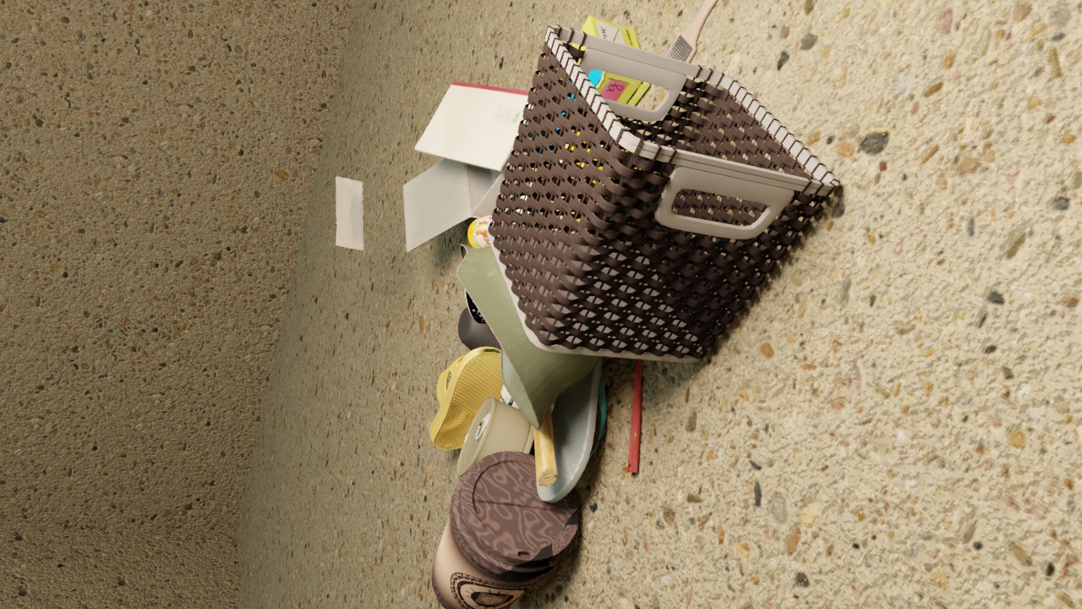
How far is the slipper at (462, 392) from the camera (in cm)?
131.3
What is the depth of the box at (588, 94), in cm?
112.8
